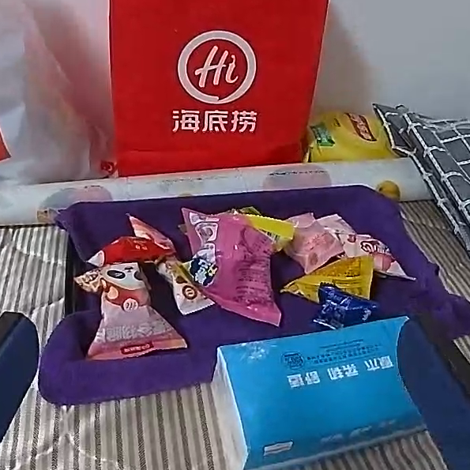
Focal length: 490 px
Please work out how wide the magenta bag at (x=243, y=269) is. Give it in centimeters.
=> 7.1 centimeters
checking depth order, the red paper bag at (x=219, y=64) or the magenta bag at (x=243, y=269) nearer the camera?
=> the magenta bag
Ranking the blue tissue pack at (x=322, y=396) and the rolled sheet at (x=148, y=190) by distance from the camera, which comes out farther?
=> the rolled sheet
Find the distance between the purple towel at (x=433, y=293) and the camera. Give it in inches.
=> 16.0 inches
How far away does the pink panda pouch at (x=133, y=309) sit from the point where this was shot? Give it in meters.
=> 0.361 meters
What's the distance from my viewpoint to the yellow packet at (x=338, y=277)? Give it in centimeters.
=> 40.2 centimeters
